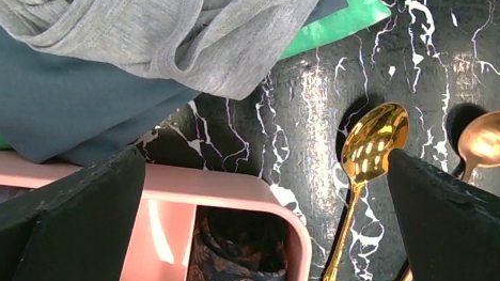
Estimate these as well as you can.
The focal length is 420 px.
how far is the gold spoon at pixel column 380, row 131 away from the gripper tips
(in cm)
Around 14.3 cm to the gold spoon at pixel column 380, row 131.
